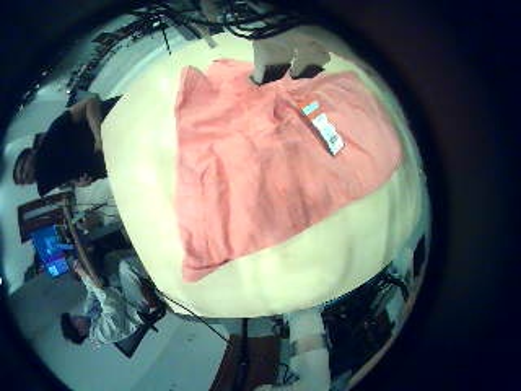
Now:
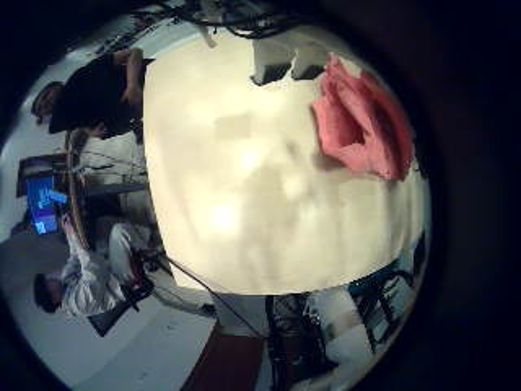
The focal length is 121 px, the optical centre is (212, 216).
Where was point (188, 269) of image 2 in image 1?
[178, 303]
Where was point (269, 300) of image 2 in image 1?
[245, 321]
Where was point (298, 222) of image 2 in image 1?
[244, 273]
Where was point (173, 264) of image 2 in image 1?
[167, 300]
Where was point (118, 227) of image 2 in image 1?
[124, 263]
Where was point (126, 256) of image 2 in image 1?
[136, 286]
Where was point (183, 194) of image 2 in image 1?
[158, 256]
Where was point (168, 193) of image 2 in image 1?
[148, 254]
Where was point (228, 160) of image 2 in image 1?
[179, 233]
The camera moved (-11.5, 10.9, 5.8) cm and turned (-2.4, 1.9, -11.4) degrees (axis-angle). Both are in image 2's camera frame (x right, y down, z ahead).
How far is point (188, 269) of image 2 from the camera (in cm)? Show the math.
In image 1: (178, 303)
Lens distortion: too large to triangulate
Depth ≈ 29.2 cm
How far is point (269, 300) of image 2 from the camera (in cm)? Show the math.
In image 1: (245, 321)
Lens distortion: too large to triangulate
Depth ≈ 24.9 cm
